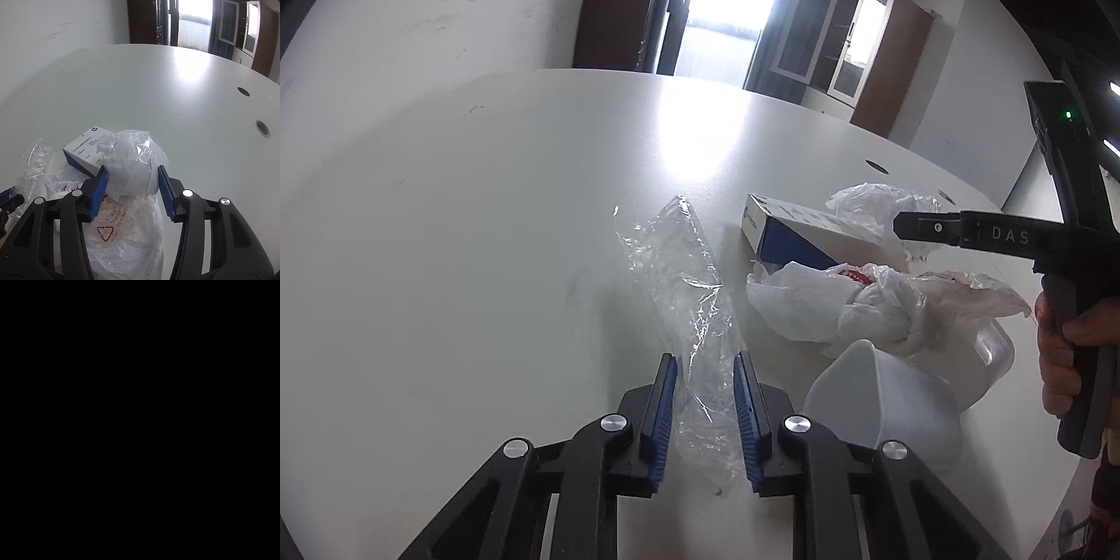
Query: Say the depth of the broad white matte round table at 133,97.
Result: about 325 mm
Query: Tell which is farther away: the point at 90,115 or the point at 175,84.
Result: the point at 175,84
Query: The point at 236,169 further away than the point at 161,94?
Result: no
Query: How far does the camera sit from the point at 92,61?
Result: about 544 mm
Query: What's the camera depth reading for the point at 172,108?
Result: about 296 mm
Query: Estimate depth: the point at 30,154.
Result: about 222 mm
Query: What's the length of the vector from the point at 172,108 to the broad white matte round table at 133,97?
Result: about 102 mm
Query: Any idea how far the point at 92,61 is from the point at 175,84?
Result: about 446 mm
